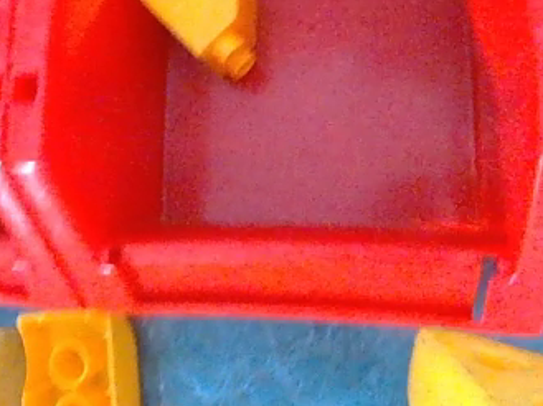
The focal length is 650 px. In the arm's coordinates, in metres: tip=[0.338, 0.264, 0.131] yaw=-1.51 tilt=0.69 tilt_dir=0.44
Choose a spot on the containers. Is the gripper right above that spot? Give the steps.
Containers: at (276, 258)
Where the gripper would land: (305, 305)
Error right in the picture ~ -0.005 m
Error up in the picture ~ 0.012 m
Picture right, in the arm's axes = (cos(yaw), sin(yaw)) = (cos(-1.51), sin(-1.51)) = (0.061, -0.998)
Picture up, in the arm's axes = (-sin(yaw), cos(yaw)) = (0.998, 0.061)
Move = error right * picture right + error up * picture up = -0.005 * (0.061, -0.998) + 0.012 * (0.998, 0.061) = (0.012, 0.006) m
Target = tip + move = (0.338, 0.264) + (0.012, 0.006) = (0.350, 0.270) m
Distance to move = sqrt(0.012**2 + 0.006**2) = 0.013 m
Lined up (within 0.02 m)? 0.013 < 0.02, so yes
